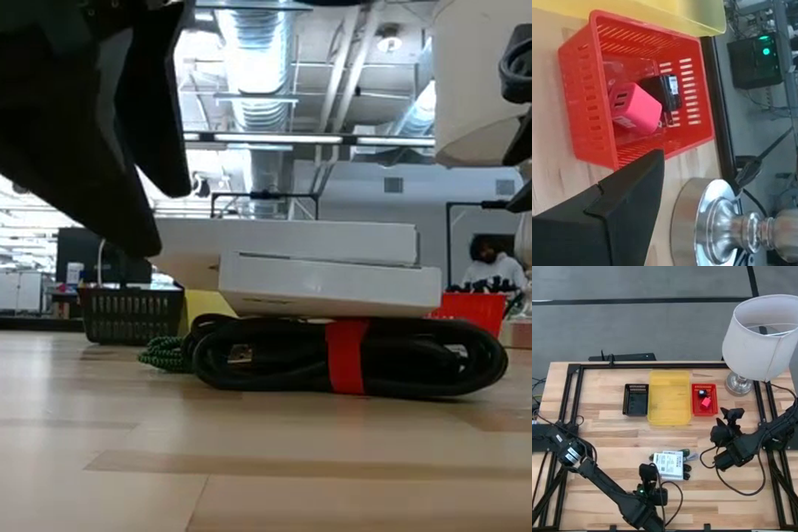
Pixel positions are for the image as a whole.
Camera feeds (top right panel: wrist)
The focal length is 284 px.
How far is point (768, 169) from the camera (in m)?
3.453
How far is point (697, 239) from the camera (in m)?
0.317
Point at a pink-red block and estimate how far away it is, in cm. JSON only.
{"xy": [634, 109], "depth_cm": 24.0}
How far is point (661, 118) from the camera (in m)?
0.297
